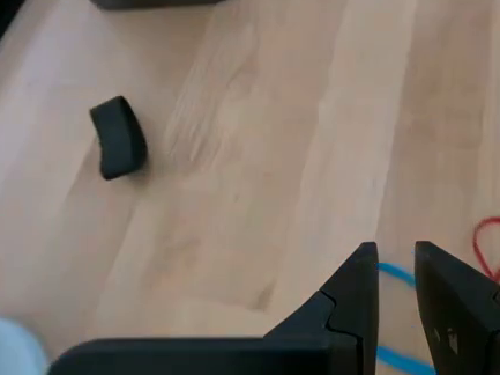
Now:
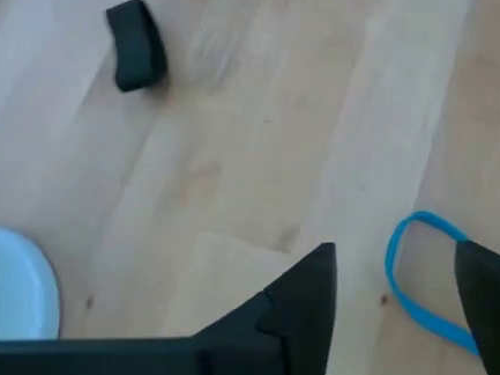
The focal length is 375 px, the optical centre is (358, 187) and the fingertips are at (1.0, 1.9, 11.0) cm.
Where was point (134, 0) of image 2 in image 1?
[115, 99]
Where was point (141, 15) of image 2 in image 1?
[122, 111]
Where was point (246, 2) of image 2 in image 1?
[213, 93]
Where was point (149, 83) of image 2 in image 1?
[131, 171]
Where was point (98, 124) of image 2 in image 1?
[84, 211]
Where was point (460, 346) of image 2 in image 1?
out of view
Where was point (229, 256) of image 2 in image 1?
[212, 319]
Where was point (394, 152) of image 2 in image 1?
[351, 212]
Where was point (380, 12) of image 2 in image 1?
[330, 94]
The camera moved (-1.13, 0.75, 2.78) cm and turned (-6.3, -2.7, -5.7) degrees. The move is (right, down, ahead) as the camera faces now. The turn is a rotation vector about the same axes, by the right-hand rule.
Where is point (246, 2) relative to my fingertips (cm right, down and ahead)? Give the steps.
In image 1: (213, 93)
Lens distortion: small
Without the rotation = (213, 93) rotated by (6.3, 2.7, 5.7) degrees = (240, 36)
Parallax in y = 36 - 2 = 34 px
Pixels from centre = 36 - 187 = -151 px
Depth = (focal length × move down - pixels from centre × move ahead) / parallax = (375 × 0.75 - (-151) × 2.78) / 34 = (281.25 - (-419.78)) / 34 = 701.03 / 34 = 20.6 cm
Right of the camera = (x - centre x) × depth / focal length = (246 - 358) × 20.6 / 375 = -6.2 cm
Down from the camera = (y - centre y) × depth / focal length = (2 - 187) × 20.6 / 375 = -10.2 cm
From the fingertips = (right, down, depth) - fingertips = (-6.2, -10.2, 20.6) - (1.0, 1.9, 11.0) = (-7.2, -12.1, 9.6) cm
Between the fingers? no
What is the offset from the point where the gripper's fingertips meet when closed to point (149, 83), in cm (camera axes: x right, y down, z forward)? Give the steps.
In image 1: (131, 171)
Lens distortion: small
Without the rotation = (131, 171) rotated by (6.3, 2.7, 5.7) degrees = (156, 109)
Parallax in y = 109 - 83 = 26 px
Pixels from centre = 109 - 187 = -78 px
Depth = (focal length × move down - pixels from centre × move ahead) / parallax = (375 × 0.75 - (-78) × 2.78) / 26 = (281.25 - (-216.84)) / 26 = 498.09 / 26 = 19.2 cm
Right of the camera = (x - centre x) × depth / focal length = (149 - 358) × 19.2 / 375 = -10.7 cm
Down from the camera = (y - centre y) × depth / focal length = (83 - 187) × 19.2 / 375 = -5.3 cm
From the fingertips = (right, down, depth) - fingertips = (-10.7, -5.3, 19.2) - (1.0, 1.9, 11.0) = (-11.7, -7.2, 8.2) cm
Between the fingers? no
